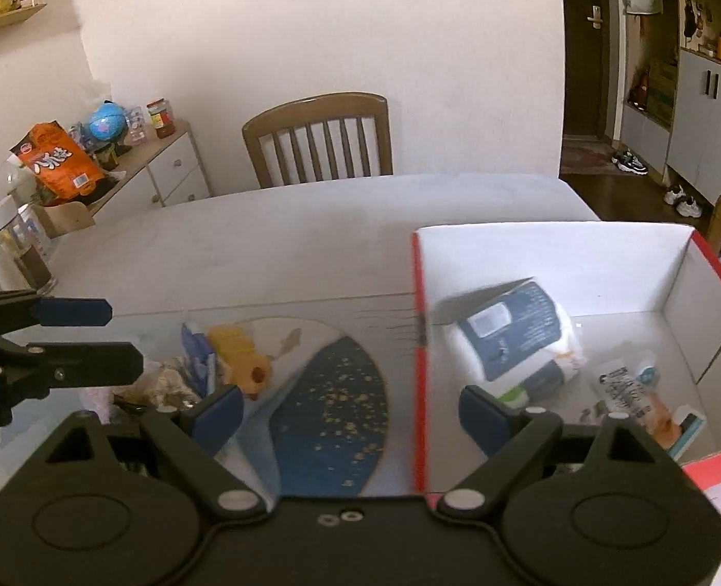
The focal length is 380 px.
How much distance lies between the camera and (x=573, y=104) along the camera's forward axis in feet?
7.666

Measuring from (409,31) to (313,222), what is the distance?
82.3cm

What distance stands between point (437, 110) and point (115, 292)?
105.4 centimetres

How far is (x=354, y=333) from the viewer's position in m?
0.374

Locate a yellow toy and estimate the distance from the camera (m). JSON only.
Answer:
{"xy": [242, 355], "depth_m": 0.317}

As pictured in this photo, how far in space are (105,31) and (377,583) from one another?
1.566 m

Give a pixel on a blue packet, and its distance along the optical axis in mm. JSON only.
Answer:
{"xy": [196, 355], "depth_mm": 302}

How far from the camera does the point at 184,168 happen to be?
1149 millimetres

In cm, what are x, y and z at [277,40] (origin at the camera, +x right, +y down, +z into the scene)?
(-25.2, -78.1, 97.8)

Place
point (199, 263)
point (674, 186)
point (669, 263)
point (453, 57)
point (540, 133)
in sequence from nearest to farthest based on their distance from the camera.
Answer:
point (669, 263) < point (199, 263) < point (453, 57) < point (540, 133) < point (674, 186)

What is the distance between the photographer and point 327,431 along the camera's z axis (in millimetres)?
297

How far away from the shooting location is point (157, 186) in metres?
1.005

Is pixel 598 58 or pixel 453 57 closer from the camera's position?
pixel 453 57

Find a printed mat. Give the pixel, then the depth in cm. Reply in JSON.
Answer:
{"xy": [330, 401], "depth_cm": 31.9}

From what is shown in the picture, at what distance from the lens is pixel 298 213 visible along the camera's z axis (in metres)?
0.571

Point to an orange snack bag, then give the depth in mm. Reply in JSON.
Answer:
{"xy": [59, 162], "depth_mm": 649}

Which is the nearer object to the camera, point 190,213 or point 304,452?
point 304,452

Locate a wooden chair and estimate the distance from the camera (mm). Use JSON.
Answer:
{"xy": [315, 132], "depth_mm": 1170}

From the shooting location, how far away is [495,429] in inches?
4.10

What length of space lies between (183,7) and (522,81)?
1.116m

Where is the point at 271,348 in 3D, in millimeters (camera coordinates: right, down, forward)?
(-89, 56, 374)

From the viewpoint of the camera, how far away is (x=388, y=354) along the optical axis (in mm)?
349
